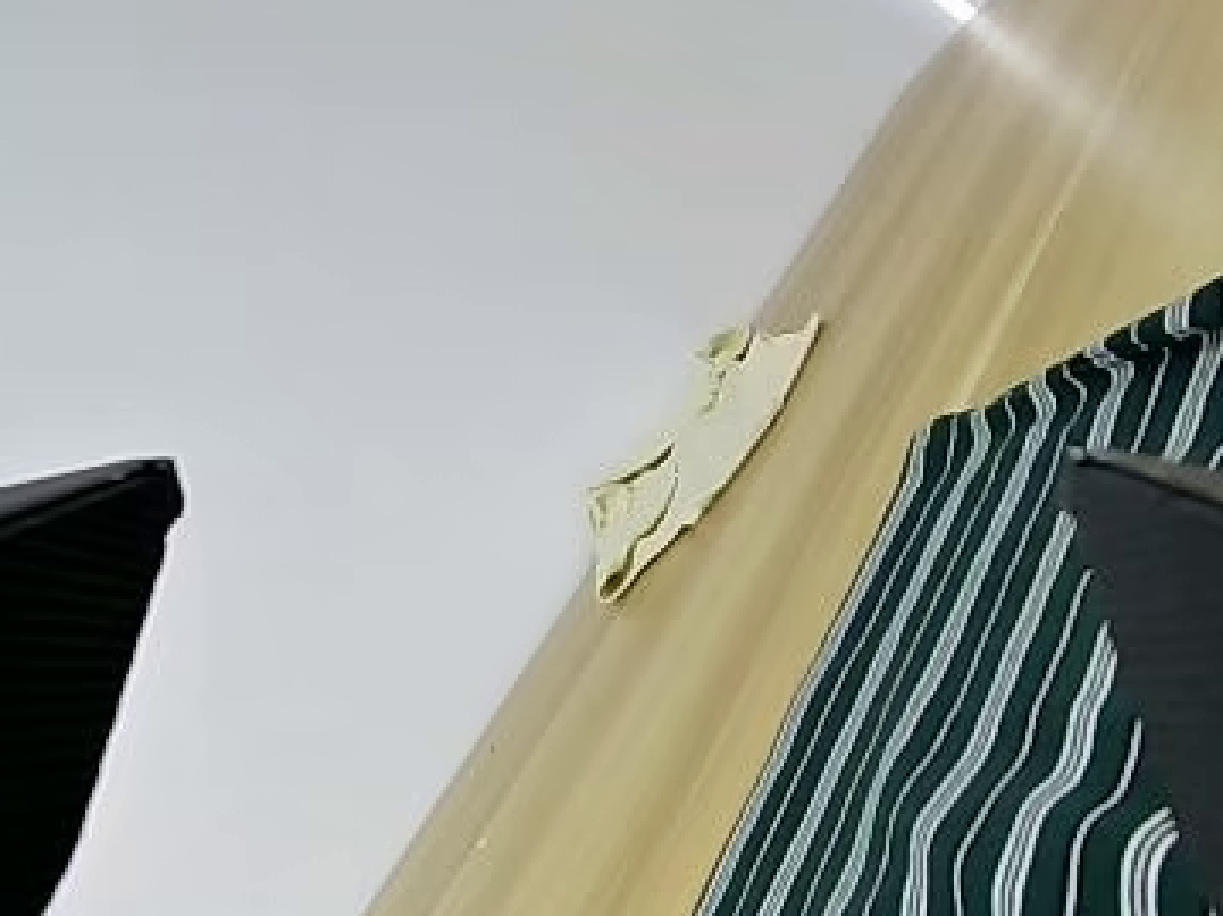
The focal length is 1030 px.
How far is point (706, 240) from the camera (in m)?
0.854
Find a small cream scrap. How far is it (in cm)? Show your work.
Position in the image: (696, 451)
Edge pixels: (591, 569), (789, 331)
Apparent size = sqrt((789 - 591)^2 + (569 - 331)^2) = 310 px
True size ≈ 21.8 cm
Depth = focal length * true size / apparent size = 1030 * 21.8 / 310 = 72.4 cm
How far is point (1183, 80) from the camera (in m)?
0.436
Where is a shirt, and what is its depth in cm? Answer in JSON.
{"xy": [1016, 839], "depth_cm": 23.4}
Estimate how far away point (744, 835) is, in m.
0.345
